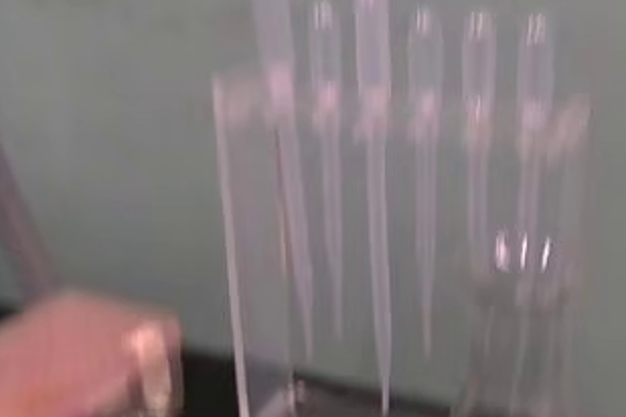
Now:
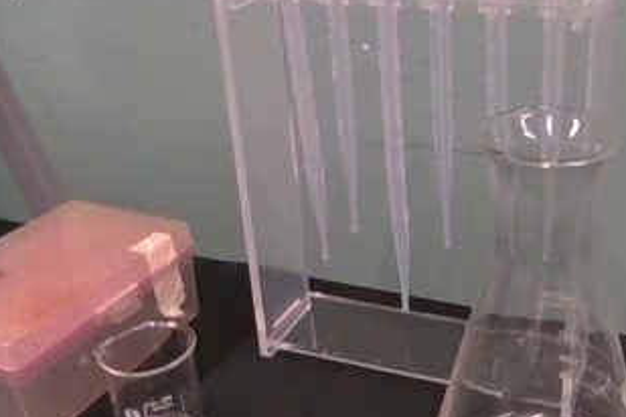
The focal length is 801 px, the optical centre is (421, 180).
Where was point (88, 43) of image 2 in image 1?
[84, 122]
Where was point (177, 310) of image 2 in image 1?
[164, 404]
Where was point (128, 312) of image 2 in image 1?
[117, 407]
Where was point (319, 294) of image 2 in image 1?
[302, 389]
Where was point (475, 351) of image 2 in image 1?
out of view
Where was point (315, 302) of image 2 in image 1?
[298, 397]
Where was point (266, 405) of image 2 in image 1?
out of view
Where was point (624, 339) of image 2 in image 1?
out of view
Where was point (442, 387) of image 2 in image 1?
out of view
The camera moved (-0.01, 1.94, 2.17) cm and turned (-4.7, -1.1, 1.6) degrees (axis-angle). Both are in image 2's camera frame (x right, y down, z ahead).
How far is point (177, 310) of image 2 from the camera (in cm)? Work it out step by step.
Same point in image 1: (164, 404)
Lens distortion: small
With the camera's turn undone = (164, 404) rotated by (4.7, 1.1, -1.6) degrees = (191, 340)
Disparity in y = 340 - 310 = 30 px
Pixels from centre = 340 - 180 = 160 px
Depth = (focal length · move down - pixels from centre · move ahead) / disparity = (801 · 1.94 - 160 · 2.17) / 30 = (1553.94 - 347.2) / 30 = 1206.74 / 30 = 40.2 cm
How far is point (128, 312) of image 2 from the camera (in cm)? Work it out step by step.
Same point in image 1: (117, 407)
Lens distortion: small
With the camera's turn undone = (117, 407) rotated by (4.7, 1.1, -1.6) degrees = (146, 344)
Disparity in y = 344 - 312 = 32 px
Pixels from centre = 344 - 180 = 164 px
Depth = (focal length · move down - pixels from centre · move ahead) / disparity = (801 · 1.94 - 164 · 2.17) / 32 = (1553.94 - 355.88) / 32 = 1198.06 / 32 = 37.4 cm
